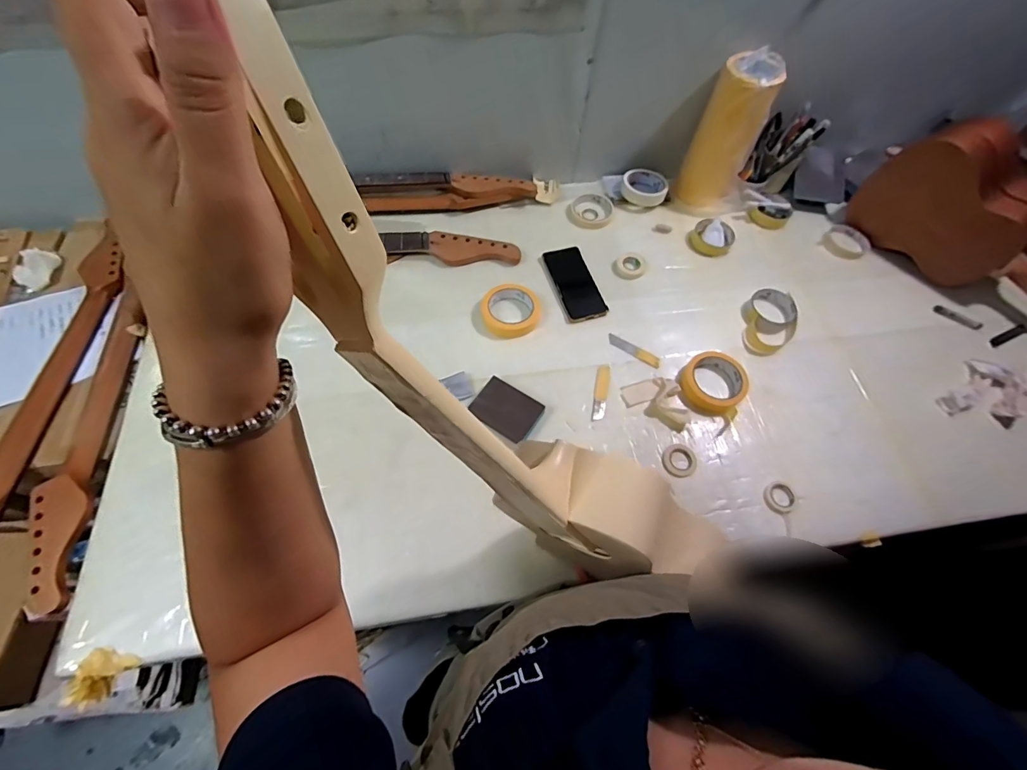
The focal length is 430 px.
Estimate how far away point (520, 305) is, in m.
0.74
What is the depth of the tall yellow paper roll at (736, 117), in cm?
83.3
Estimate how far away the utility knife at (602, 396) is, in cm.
70.1
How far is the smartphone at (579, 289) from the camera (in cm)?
80.0
